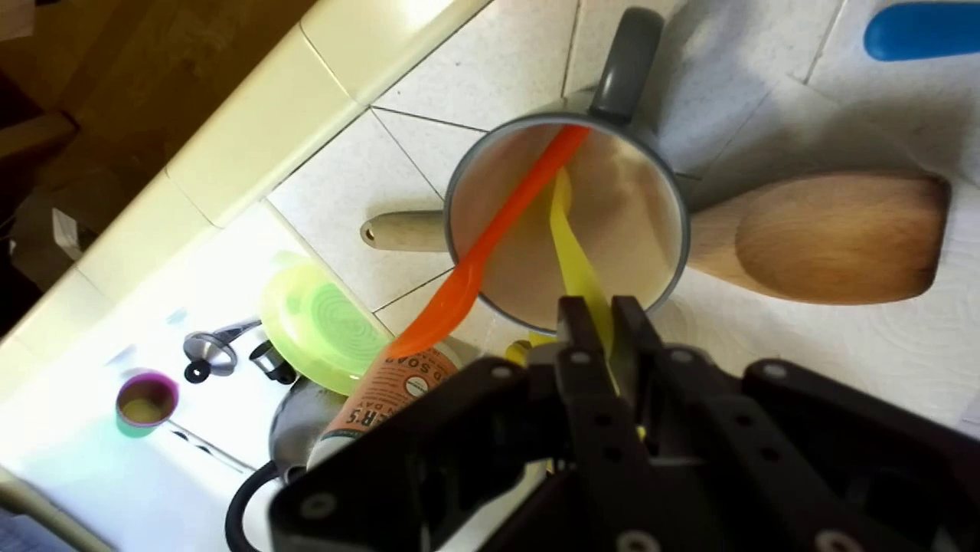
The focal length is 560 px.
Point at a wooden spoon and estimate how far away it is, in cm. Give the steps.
Location: (828, 238)
Edges: (818, 175), (818, 303)
Size in pixels = 303 - 175 = 128 px
Real size ≈ 6.2 cm
Depth = focal length × real size / size in pixels = 560 × 6.2 / 128 = 27.1 cm
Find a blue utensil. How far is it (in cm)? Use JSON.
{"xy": [916, 29], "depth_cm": 22.7}
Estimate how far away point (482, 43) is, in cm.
28.7
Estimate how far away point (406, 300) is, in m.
0.392
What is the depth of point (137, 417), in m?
0.844
